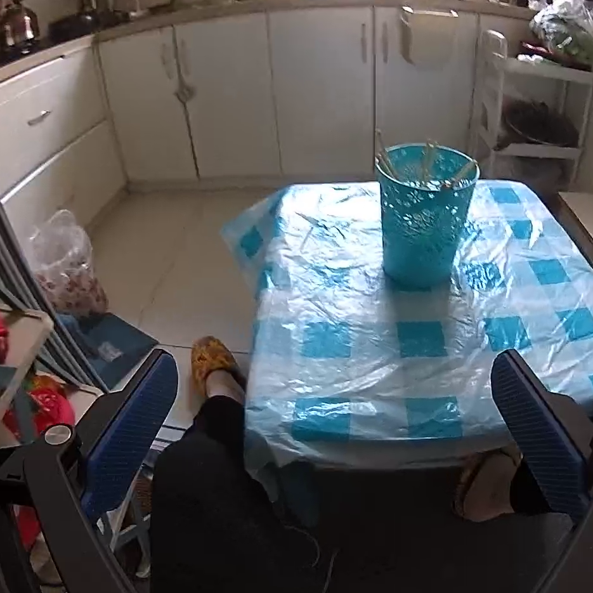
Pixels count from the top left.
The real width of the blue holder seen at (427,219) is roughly 109 millimeters.
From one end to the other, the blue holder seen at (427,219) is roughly 198 millimeters.
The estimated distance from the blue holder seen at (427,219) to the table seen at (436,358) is 160 millimeters.
